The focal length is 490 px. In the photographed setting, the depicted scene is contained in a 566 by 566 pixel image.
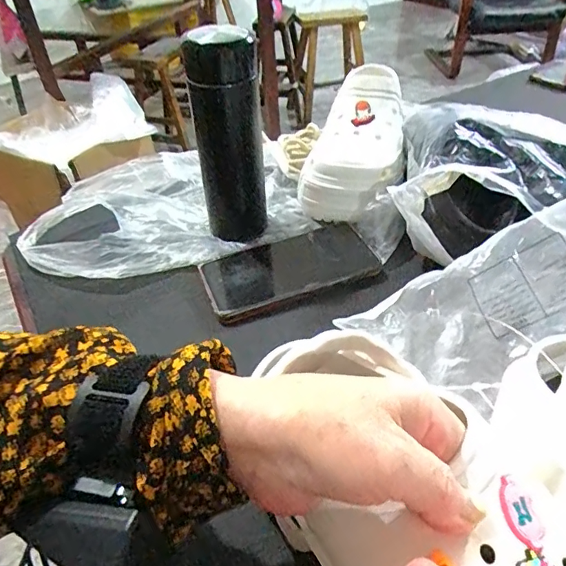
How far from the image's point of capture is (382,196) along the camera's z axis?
1.577ft

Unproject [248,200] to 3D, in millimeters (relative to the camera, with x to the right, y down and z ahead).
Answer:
(-35, -85, 501)

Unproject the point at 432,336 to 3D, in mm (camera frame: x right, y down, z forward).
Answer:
(118, 42, 382)

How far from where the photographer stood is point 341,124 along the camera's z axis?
0.514 meters

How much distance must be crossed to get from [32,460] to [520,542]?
0.214m

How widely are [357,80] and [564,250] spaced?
0.285m

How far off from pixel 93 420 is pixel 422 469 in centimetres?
14.1

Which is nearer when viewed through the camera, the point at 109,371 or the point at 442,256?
the point at 109,371

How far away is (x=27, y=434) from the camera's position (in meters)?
0.220

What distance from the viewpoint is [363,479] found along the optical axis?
0.183 meters

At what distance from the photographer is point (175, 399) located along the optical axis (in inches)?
7.93

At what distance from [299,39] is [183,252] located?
2245 mm

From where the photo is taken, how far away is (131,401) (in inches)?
8.43

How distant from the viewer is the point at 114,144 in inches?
65.59

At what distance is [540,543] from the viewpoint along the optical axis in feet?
0.660

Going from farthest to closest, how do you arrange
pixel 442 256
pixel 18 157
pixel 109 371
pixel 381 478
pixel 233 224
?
pixel 18 157
pixel 233 224
pixel 442 256
pixel 109 371
pixel 381 478

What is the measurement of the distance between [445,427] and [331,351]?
0.255 feet

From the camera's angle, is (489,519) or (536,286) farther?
(536,286)

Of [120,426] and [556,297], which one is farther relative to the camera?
[556,297]

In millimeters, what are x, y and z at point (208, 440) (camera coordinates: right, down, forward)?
(-30, 63, 194)

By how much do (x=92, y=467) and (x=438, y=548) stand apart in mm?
153

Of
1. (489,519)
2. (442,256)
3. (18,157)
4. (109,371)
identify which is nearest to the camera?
(489,519)

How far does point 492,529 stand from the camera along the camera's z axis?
20.6 cm
